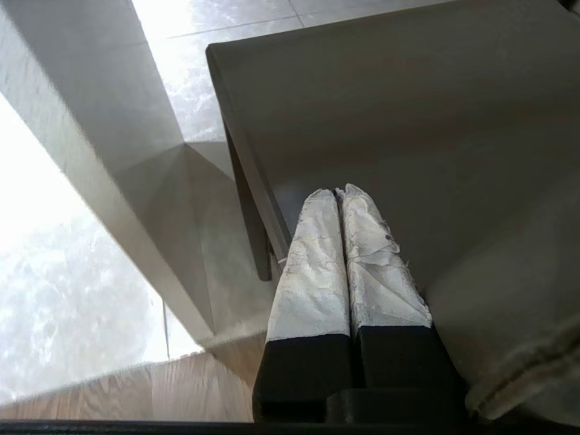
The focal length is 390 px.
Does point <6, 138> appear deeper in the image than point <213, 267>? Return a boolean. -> True
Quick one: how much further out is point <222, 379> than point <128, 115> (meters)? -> Subtracting the depth of point <128, 115> from that of point <222, 379> gives 0.220 meters.
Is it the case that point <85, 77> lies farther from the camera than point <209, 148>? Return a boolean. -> False
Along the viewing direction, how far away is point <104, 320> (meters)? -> The depth at point <104, 320> is 0.862 meters.
